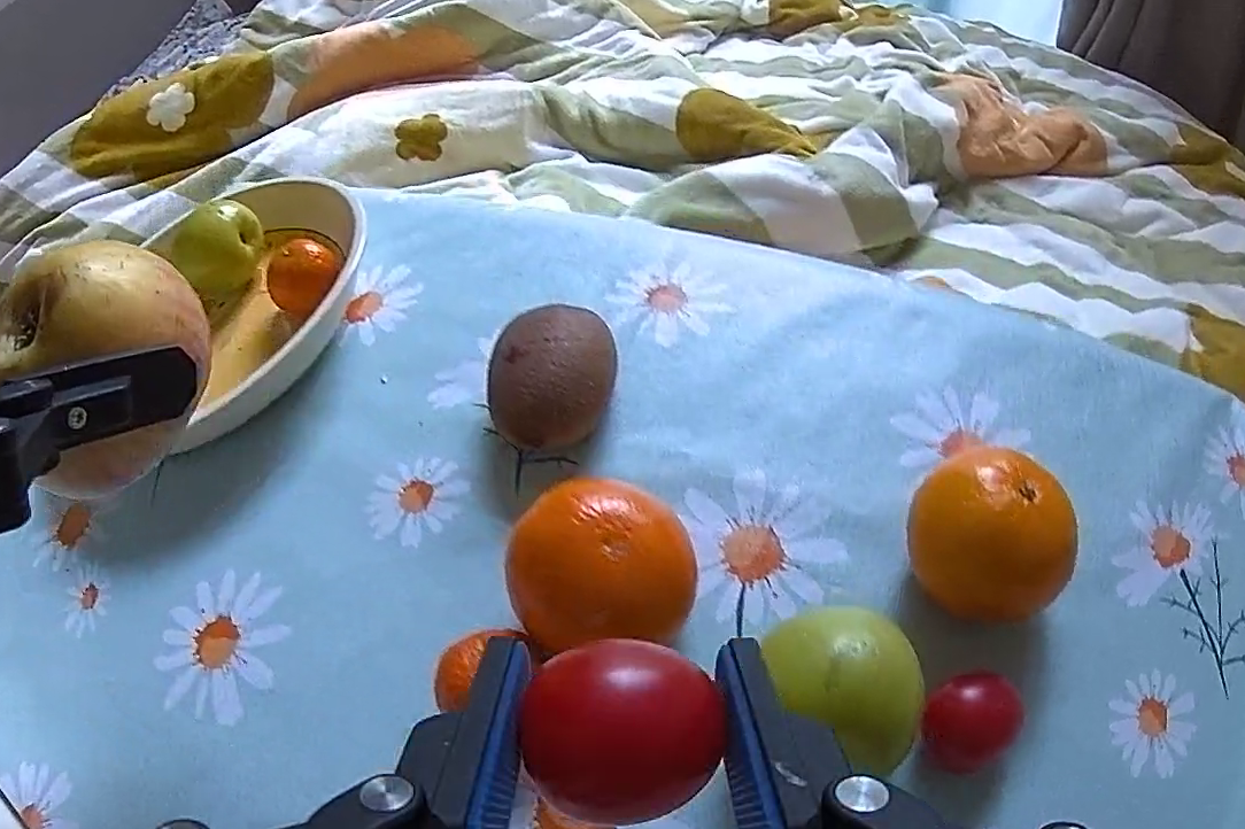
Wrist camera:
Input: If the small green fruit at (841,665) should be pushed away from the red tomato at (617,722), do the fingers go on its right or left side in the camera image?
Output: left
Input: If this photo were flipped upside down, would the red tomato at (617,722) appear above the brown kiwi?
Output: yes
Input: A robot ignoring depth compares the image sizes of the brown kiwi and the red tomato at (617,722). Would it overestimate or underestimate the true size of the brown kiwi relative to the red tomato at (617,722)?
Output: underestimate
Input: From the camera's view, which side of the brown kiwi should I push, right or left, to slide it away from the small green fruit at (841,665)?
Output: right
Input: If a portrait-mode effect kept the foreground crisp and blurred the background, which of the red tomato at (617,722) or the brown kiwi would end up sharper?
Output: the red tomato
